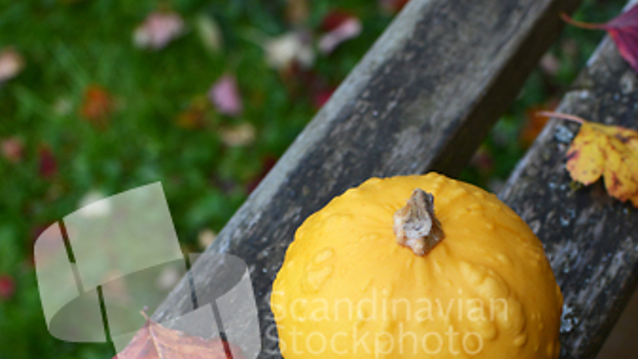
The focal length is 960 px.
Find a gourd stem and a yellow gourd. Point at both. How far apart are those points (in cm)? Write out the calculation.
Gourd stem: at (417, 223), depth ≈ 31.8 cm
Yellow gourd: at (419, 314), depth ≈ 31.6 cm
Difference across the image ≈ 3.0 cm
Depth difference = 31.8 − 31.6 = 0.2 cm
Total distance = √(difference across the image² + depth difference²) = √(3.0² + 0.2²) = 3.0 cm
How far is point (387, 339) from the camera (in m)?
0.32
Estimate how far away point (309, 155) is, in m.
0.41
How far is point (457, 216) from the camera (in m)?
0.34
